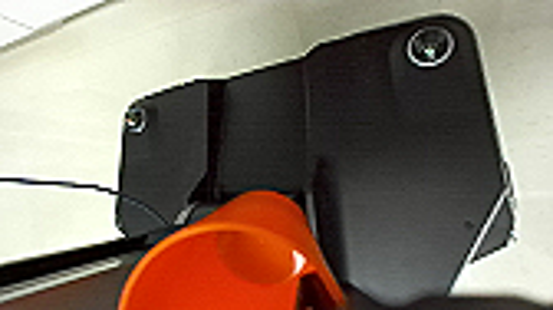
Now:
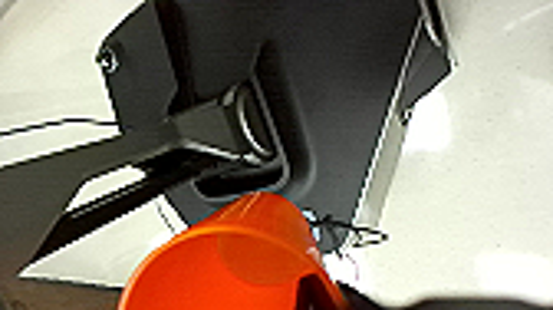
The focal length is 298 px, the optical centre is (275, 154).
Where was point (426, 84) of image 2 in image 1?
[481, 250]
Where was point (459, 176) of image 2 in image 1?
out of view
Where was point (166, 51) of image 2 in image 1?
[205, 132]
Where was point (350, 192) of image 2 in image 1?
out of view
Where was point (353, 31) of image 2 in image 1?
[427, 181]
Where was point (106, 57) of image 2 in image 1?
[134, 117]
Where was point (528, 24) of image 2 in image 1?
out of view
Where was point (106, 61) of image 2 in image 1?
[133, 120]
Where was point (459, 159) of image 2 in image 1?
out of view
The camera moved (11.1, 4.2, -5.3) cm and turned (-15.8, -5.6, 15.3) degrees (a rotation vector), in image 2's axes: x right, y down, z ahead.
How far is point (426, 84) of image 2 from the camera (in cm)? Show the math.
Match in image 1: (481, 250)
Lens distortion: small
Without the rotation = (481, 250) rotated by (15.8, 5.6, -15.3) degrees = (529, 106)
Disparity in x = 529 - 426 = 103 px
Pixels from centre = 529 - 275 = 254 px
Depth = (focal length × move right - pixels from centre × move ahead) / disparity = (298 × 11.1 - 254 × (-5.3)) / 103 = (3307.8 - (-1346.2)) / 103 = 4654 / 103 = 45.2 cm
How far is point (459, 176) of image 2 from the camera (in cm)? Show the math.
Match in image 1: out of view, so can't triangulate
Estimated depth ≈ 66.1 cm
